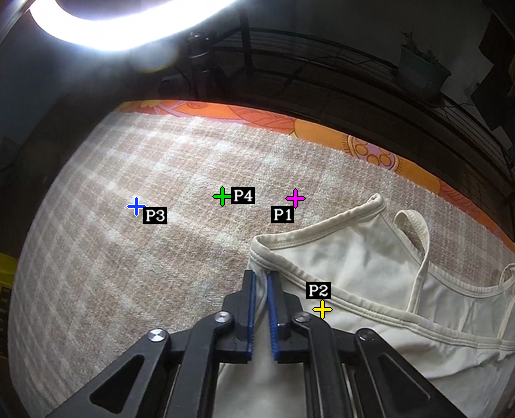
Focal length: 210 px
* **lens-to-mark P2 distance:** 10.4 centimetres.
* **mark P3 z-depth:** 15.3 centimetres.
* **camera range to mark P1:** 14.5 centimetres.
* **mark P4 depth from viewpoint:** 14.9 centimetres.
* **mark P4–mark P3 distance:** 7.5 centimetres.
